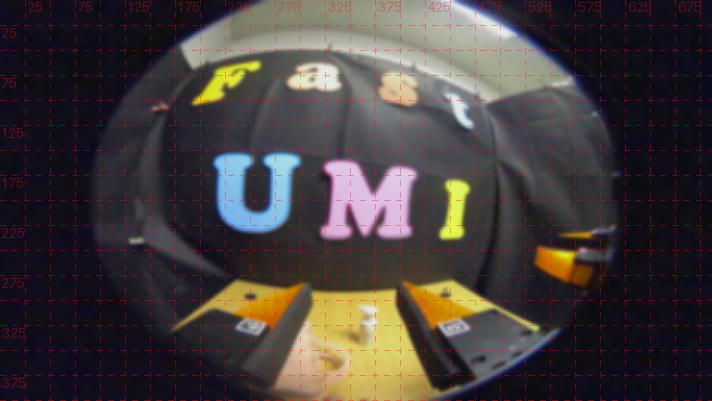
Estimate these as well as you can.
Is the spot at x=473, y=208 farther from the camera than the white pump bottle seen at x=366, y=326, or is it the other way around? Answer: the spot at x=473, y=208
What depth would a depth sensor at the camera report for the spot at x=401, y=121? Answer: about 0.671 m
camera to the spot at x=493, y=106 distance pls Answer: about 0.775 m
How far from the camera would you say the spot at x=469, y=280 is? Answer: about 0.795 m
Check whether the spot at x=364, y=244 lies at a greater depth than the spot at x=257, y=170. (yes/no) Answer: yes
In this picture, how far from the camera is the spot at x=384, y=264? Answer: about 0.699 m
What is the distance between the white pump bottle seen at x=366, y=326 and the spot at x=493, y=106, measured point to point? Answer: about 1.487 m
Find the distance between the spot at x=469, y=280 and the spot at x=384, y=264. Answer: about 0.575 m
